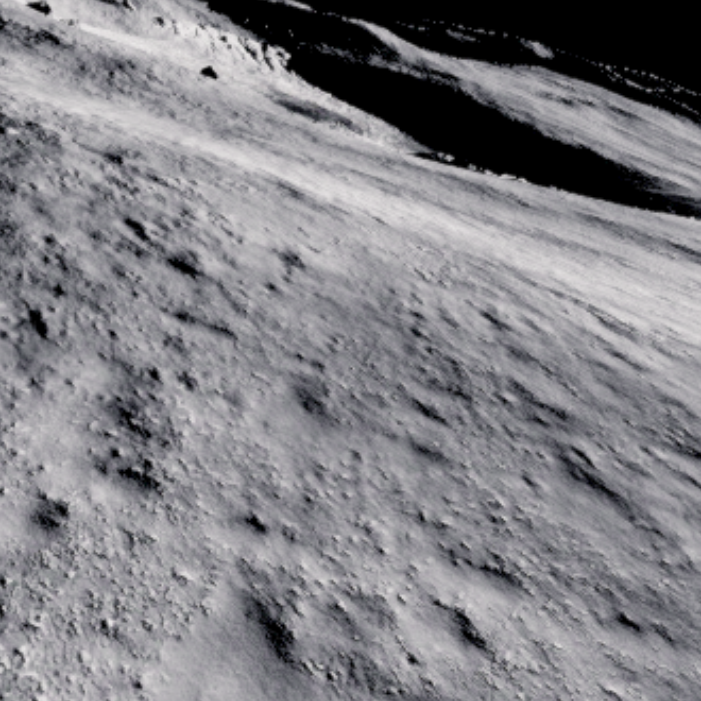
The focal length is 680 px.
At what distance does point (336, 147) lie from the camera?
5548cm

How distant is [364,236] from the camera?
19917mm

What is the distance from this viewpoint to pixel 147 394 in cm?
914

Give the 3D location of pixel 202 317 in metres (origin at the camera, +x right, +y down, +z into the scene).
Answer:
(-2.55, -0.63, 11.62)

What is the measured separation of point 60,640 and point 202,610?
3.94 feet

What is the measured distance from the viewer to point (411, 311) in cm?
1470

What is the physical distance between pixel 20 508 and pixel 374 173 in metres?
43.7

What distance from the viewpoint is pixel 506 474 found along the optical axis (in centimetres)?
986

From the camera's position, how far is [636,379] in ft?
48.2

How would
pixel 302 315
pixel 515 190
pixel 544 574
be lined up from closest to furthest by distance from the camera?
pixel 544 574 < pixel 302 315 < pixel 515 190

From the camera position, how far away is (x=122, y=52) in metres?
71.2

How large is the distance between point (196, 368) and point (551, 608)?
553 cm

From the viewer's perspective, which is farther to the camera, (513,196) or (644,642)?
(513,196)

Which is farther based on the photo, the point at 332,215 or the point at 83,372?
the point at 332,215

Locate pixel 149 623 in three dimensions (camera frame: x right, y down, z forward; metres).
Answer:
(-1.72, 2.26, 6.08)

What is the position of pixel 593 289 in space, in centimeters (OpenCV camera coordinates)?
(820, -220, 2333)

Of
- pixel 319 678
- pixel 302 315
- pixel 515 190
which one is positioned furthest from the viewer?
pixel 515 190

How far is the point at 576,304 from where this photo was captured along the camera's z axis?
19604 mm

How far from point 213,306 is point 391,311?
402 centimetres

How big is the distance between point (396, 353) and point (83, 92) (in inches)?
1817

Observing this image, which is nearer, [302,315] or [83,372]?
[83,372]

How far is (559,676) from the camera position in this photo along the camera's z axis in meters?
6.92

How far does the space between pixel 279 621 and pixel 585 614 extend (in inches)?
134
